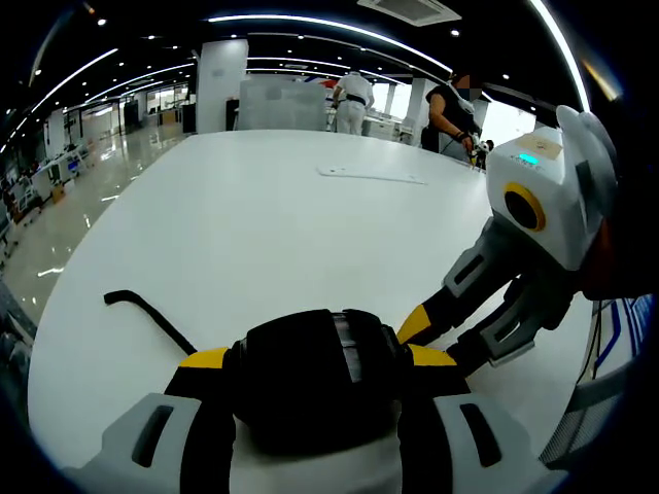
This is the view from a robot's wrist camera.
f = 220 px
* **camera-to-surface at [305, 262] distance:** 236 mm
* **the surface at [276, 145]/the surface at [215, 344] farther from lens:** the surface at [276, 145]
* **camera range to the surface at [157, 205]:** 290 mm
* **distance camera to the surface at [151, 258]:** 200 mm
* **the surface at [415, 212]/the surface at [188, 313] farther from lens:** the surface at [415, 212]
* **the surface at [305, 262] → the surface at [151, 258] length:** 189 mm
